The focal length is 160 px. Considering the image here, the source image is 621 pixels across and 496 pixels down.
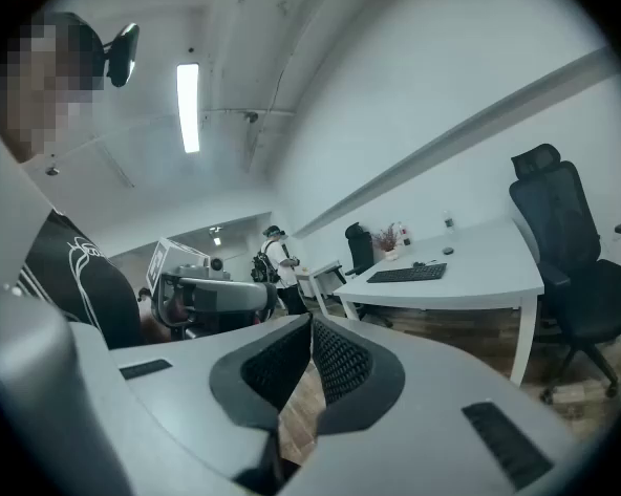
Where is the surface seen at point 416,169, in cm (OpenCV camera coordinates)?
(93.2, -68.2, 113.8)

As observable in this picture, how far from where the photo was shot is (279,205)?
328.8 cm

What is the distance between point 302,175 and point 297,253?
1.731m

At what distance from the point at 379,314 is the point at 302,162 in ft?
7.666

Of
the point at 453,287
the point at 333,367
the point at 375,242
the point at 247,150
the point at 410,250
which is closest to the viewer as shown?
the point at 333,367

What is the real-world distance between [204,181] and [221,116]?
1.423 meters

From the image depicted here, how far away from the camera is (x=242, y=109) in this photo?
153.9 centimetres

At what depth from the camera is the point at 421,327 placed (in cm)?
123.2

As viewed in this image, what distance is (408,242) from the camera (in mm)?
1402

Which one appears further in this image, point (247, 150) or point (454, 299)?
point (247, 150)

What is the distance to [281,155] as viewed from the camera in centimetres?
257.8

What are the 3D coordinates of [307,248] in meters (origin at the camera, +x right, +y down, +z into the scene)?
(-0.054, 0.001, 3.186)

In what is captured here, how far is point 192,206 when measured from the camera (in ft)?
8.167

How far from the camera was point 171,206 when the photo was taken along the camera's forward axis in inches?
90.61

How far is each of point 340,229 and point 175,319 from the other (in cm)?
219.1

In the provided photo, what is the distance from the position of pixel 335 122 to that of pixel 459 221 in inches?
62.79

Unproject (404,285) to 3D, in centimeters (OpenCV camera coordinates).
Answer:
(43.2, 17.8, 66.2)

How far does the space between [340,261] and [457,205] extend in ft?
5.742

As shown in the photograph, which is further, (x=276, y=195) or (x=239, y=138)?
(x=276, y=195)

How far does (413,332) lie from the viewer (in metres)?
1.224

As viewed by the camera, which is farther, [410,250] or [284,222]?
[284,222]

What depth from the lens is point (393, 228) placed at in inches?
60.44

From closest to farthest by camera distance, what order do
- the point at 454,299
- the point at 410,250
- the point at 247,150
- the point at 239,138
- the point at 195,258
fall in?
the point at 195,258
the point at 454,299
the point at 410,250
the point at 239,138
the point at 247,150
